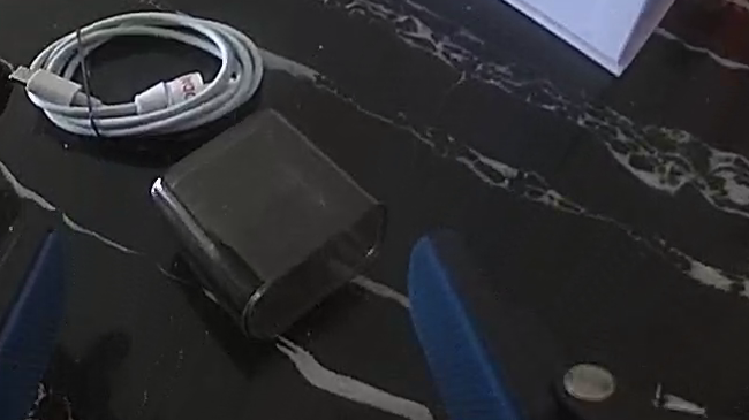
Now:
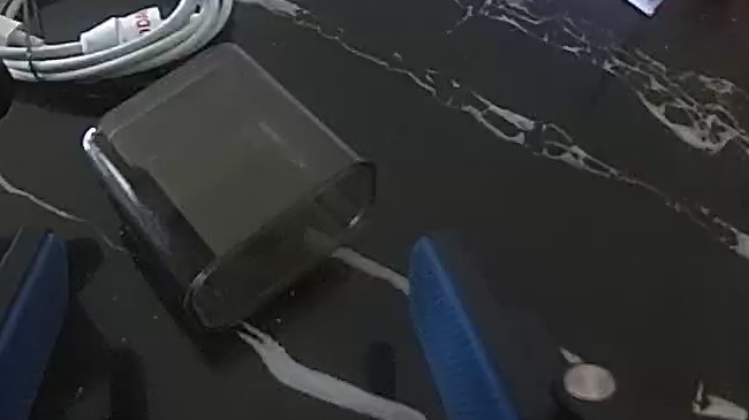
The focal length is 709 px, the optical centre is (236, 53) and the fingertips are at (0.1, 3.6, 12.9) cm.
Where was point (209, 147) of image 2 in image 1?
[253, 193]
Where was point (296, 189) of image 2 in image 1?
[327, 228]
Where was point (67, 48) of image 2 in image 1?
[124, 108]
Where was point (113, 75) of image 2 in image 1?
[164, 132]
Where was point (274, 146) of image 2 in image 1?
[305, 192]
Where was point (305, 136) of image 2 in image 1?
[332, 184]
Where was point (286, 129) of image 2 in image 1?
[315, 178]
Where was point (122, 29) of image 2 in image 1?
[171, 92]
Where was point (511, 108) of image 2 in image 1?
[497, 158]
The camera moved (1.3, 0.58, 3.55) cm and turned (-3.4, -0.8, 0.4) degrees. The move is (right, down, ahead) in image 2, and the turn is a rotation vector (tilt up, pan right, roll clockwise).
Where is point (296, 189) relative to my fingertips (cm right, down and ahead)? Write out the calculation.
Same point in image 1: (327, 228)
Lens distortion: small
Without the rotation = (327, 228) rotated by (3.4, 0.8, -0.4) degrees = (337, 184)
Shift in x = 337 - 296 = 41 px
Pixels from centre = 337 - 236 = 101 px
Depth = (focal length * move right - pixels from centre * move ahead) / shift = (709 * 1.3 - 101 * 3.55) / 41 = (921.7 - 358.55) / 41 = 563.15 / 41 = 13.7 cm
Right of the camera = (x - centre x) * depth / focal length = (296 - 236) * 13.7 / 709 = 1.2 cm
Down from the camera = (y - centre y) * depth / focal length = (189 - 53) * 13.7 / 709 = 2.6 cm
Offset = (right, down, depth) - fingertips = (1.2, 2.6, 13.7) - (0.1, 3.6, 12.9) = (1.1, -1.0, 0.8) cm
Between the fingers? maybe
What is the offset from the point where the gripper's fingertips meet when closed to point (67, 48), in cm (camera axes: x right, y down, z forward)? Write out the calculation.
Same point in image 1: (124, 108)
Lens distortion: small
Without the rotation = (124, 108) rotated by (3.4, 0.8, -0.4) degrees = (135, 66)
Shift in x = 135 - 67 = 68 px
Pixels from centre = 135 - 236 = -101 px
Depth = (focal length * move right - pixels from centre * move ahead) / shift = (709 * 1.3 - (-101) * 3.55) / 68 = (921.7 - (-358.55)) / 68 = 1280.25 / 68 = 18.8 cm
Right of the camera = (x - centre x) * depth / focal length = (67 - 236) * 18.8 / 709 = -4.5 cm
Down from the camera = (y - centre y) * depth / focal length = (48 - 53) * 18.8 / 709 = -0.1 cm
Offset = (right, down, depth) - fingertips = (-4.5, -0.1, 18.8) - (0.1, 3.6, 12.9) = (-4.6, -3.7, 5.9) cm
Between the fingers? no
